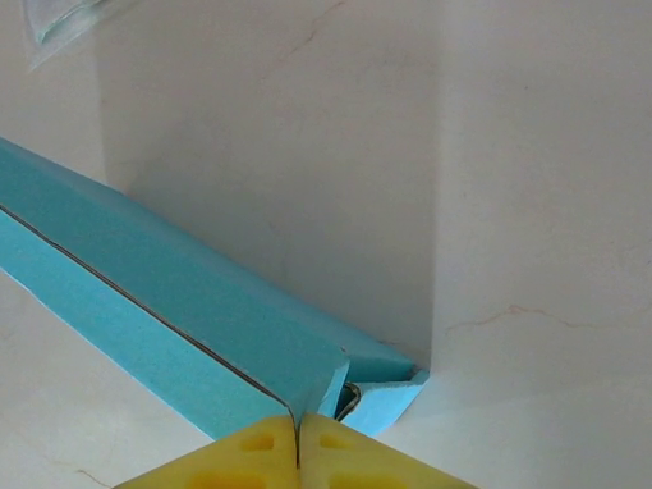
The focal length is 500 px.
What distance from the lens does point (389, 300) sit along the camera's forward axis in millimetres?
229

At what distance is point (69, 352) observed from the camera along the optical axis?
0.303 m

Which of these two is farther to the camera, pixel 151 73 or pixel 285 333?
pixel 151 73

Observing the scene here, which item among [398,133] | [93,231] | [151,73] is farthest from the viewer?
[151,73]

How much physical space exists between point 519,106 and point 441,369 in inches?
4.51

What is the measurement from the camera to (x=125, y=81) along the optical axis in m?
0.304

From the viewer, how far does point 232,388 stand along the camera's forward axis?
0.100 m

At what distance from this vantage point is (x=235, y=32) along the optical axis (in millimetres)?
275

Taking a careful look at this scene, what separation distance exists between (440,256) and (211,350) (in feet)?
0.461

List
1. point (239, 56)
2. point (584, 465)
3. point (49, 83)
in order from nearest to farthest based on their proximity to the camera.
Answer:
point (584, 465), point (239, 56), point (49, 83)

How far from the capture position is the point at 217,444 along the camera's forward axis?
0.077 metres

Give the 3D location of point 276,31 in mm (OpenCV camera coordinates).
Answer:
(-26, -111, 265)

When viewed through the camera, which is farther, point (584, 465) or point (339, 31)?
point (339, 31)

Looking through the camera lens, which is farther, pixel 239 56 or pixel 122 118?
pixel 122 118

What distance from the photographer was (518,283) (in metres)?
0.209

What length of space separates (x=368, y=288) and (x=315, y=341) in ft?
0.419

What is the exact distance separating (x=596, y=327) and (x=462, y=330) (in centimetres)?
4.9

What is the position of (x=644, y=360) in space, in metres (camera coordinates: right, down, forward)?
(0.117, 0.043, 0.190)

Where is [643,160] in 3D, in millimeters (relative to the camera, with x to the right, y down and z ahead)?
(119, -31, 197)

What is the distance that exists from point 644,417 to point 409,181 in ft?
0.421

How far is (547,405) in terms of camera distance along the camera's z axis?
200 mm

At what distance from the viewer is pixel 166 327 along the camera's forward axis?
0.357 feet

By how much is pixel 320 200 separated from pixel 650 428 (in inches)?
6.33
